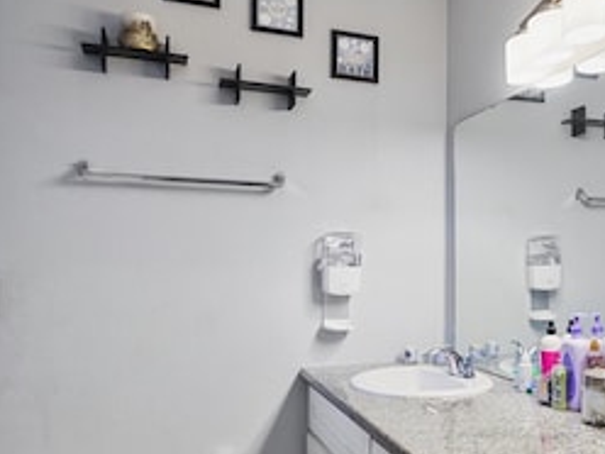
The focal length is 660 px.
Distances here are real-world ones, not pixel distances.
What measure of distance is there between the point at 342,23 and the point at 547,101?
0.89 metres

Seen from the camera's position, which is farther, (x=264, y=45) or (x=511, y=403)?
(x=264, y=45)

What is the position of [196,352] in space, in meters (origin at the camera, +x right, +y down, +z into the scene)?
(-0.33, 0.43, 2.37)

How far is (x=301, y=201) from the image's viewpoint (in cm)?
245

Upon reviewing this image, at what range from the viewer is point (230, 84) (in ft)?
7.83

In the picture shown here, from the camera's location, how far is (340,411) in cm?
187

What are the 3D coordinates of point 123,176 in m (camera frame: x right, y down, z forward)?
(-0.52, -0.14, 2.35)

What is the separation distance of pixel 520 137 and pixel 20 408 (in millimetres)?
1766

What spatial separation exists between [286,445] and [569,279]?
3.88ft

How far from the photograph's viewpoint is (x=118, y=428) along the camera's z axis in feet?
7.60

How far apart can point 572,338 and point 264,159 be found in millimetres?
1277

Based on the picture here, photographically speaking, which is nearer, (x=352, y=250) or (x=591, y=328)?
(x=591, y=328)

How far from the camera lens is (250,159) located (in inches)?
95.7

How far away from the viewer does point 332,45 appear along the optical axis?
252cm

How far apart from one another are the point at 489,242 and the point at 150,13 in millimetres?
1325

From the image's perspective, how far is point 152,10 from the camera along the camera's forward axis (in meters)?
2.41

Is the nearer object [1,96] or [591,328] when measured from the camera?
[591,328]

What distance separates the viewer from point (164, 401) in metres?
2.34

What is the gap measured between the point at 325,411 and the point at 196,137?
1.00 m

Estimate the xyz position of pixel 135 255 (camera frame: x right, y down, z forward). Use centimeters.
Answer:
(-50, 10, 236)

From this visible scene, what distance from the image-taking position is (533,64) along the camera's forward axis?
1.93m
